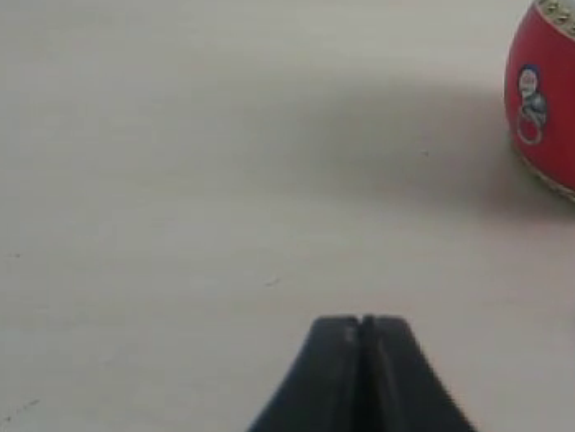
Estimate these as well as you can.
[request] Which of these two is further from the camera: the spot at pixel (453, 122), the spot at pixel (359, 281)?
[reply] the spot at pixel (453, 122)
[request] In this image, is the spot at pixel (371, 71) over 30 centimetres away from the camera? Reply YES or NO.
[reply] YES
[request] depth of the spot at pixel (394, 215)
Answer in centimeters.
[reply] approx. 42.9 centimetres
[request] distance camera the spot at pixel (180, 378)
Answer in centimeters.
[reply] approx. 34.8 centimetres
[request] Depth estimate for the spot at pixel (559, 167), please. Answer in centimeters.
[reply] approx. 42.1 centimetres
[request] what is distance between the spot at pixel (244, 226) and the spot at pixel (371, 71)
Answer in centimeters.
[reply] approx. 18.6 centimetres
[request] Does the gap between the lens and the spot at pixel (244, 226) exceed 80 centimetres? Reply YES or NO.
[reply] NO
[request] Give an estimate of the distance between the spot at pixel (559, 167) and the spot at pixel (180, 378). Answer in centimeters.
[reply] approx. 22.2 centimetres
